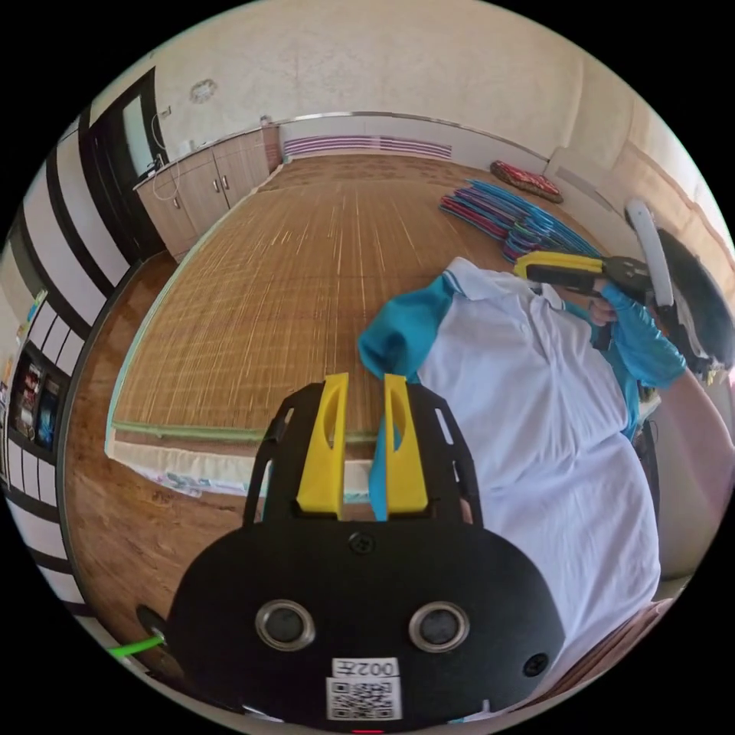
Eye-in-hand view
Prompt: In this picture, how far from the camera is the point at <537, 407>? Roughly is fine. Write numbers in words.
Response: Two hundred thirty-seven millimetres

Prompt: Work out how far the point at <344, 209> is from the camera's viewpoint. Roughly is fine. Write numbers in words.
Response: Five hundred forty-two millimetres

Prompt: So how much further back is the point at <263, 336> than the point at <523, 447>, then? Roughly is fine. Write numbers in words.
Response: Eighty-three millimetres

Prompt: Roughly how far is the point at <433, 202> from the point at <499, 369> in the actual scene? Roughly is fine. Write numbers in words.
Response: Six hundred ninety-one millimetres

Prompt: Of the point at <553, 341> and the point at <433, 202>, which has the smaller depth?
Response: The point at <553, 341>

Prompt: what depth is the point at <499, 369> at
Roughly is fine. Write numbers in words.
Response: Two hundred sixty-four millimetres

